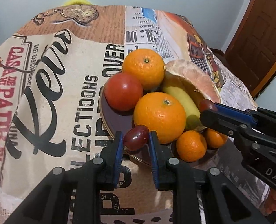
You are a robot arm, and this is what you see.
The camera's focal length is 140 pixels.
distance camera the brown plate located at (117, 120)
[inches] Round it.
Depth: 6 in.
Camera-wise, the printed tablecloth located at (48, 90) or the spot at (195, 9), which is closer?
It's the printed tablecloth located at (48, 90).
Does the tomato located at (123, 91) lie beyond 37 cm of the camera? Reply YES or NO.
NO.
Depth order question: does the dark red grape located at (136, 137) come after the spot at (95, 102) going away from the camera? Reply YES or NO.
NO.
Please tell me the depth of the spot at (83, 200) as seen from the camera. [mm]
49 mm.
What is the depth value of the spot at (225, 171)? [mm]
The depth is 163 mm.
